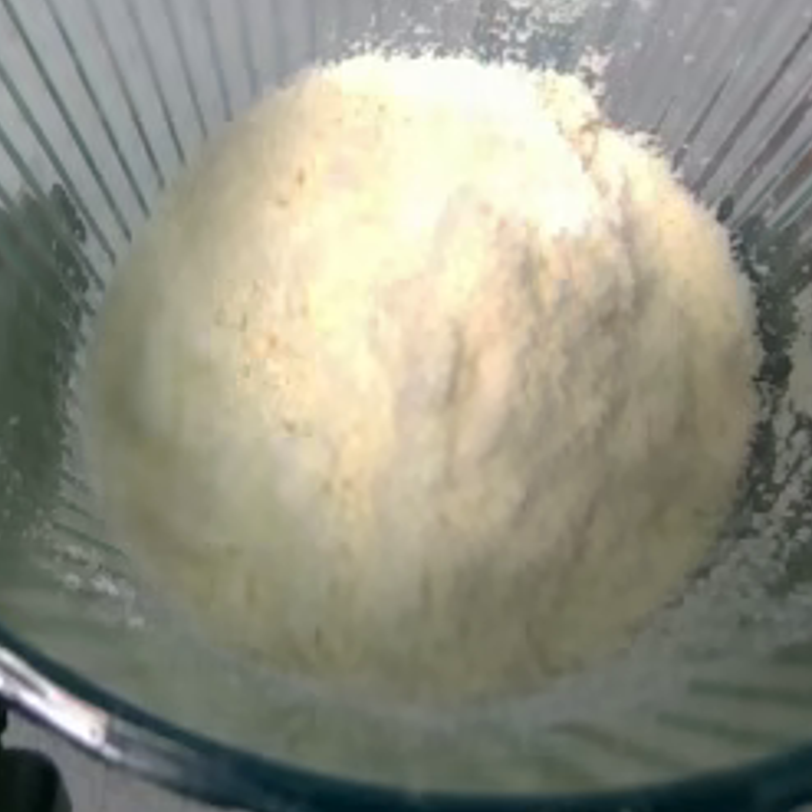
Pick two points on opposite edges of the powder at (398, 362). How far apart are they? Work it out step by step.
Actual span ≈ 7.9 cm
Opposite edges: (182, 182), (674, 592)
Span in the image = √((674 - 182)² + (592 - 182)²) = 640 px
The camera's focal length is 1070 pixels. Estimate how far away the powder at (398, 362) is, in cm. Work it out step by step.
Depth = focal length · actual span / span in the image = 1070 · 7.9 / 640 = 13.2 cm
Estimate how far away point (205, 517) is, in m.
0.12
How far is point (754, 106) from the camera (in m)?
0.13
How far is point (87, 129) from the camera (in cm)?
13.3
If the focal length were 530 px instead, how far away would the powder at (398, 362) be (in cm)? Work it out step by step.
Depth = focal length · actual span / span in the image = 530 · 7.9 / 640 = 6.5 cm
